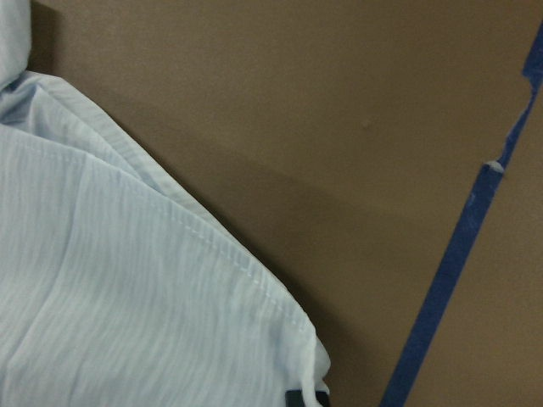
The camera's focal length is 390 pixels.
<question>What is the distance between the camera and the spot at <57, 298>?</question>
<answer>19.1 cm.</answer>
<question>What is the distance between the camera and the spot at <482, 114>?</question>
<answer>17.4 cm.</answer>
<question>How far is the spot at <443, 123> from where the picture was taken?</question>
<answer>17.6 cm.</answer>
